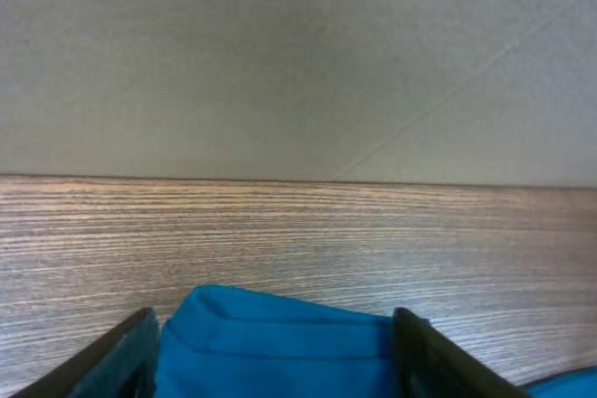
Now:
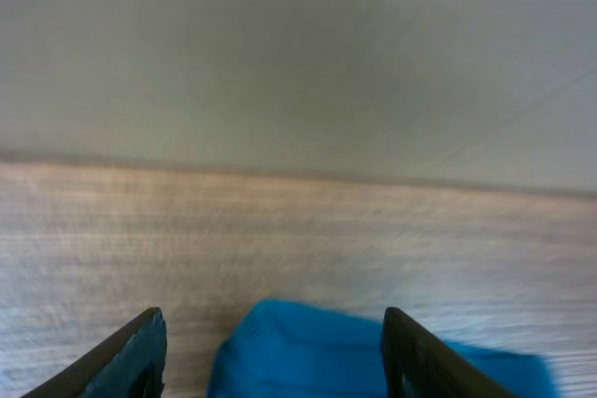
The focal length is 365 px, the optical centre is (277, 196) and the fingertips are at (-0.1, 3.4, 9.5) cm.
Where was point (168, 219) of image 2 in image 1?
[121, 221]
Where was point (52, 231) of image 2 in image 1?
[19, 235]
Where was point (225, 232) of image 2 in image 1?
[171, 230]
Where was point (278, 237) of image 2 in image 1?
[217, 232]
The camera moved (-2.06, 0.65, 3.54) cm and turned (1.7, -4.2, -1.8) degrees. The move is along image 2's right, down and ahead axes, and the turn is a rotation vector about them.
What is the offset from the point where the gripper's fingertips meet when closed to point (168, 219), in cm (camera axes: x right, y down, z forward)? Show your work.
In image 1: (121, 221)
Lens distortion: small, but the point shifts too little to triangulate reliably
Estimated depth ~ 16.5 cm
Right of the camera = (x - centre x) * depth / focal length = (168 - 277) * 16.5 / 365 = -4.9 cm
Down from the camera = (y - centre y) * depth / focal length = (219 - 196) * 16.5 / 365 = 1.0 cm
Offset = (right, down, depth) - fingertips = (-4.9, 1.0, 16.5) - (-0.1, 3.4, 9.5) = (-4.8, -2.4, 7.0) cm
Between the fingers? no
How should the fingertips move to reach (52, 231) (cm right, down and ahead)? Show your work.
In image 1: (19, 235)
Lens distortion: small
Without the rotation = (19, 235) rotated by (-1.7, 4.2, 1.8) degrees = (55, 237)
Shift in y = 237 - 231 = 6 px, too small to triangulate
Estimated depth ~ 14.9 cm
Right of the camera = (x - centre x) * depth / focal length = (52 - 277) * 14.9 / 365 = -9.2 cm
Down from the camera = (y - centre y) * depth / focal length = (231 - 196) * 14.9 / 365 = 1.4 cm
Offset = (right, down, depth) - fingertips = (-9.2, 1.4, 14.9) - (-0.1, 3.4, 9.5) = (-9.1, -2.0, 5.4) cm
Between the fingers? no
